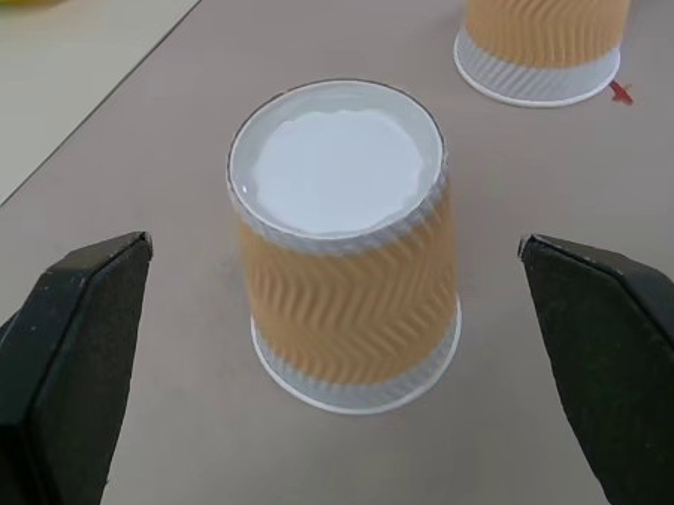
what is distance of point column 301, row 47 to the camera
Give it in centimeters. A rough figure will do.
29
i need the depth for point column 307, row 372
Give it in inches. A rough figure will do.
7
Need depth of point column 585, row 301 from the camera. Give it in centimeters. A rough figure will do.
9
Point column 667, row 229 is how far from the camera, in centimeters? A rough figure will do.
22
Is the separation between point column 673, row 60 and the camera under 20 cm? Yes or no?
No
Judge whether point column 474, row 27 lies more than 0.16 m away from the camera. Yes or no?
Yes
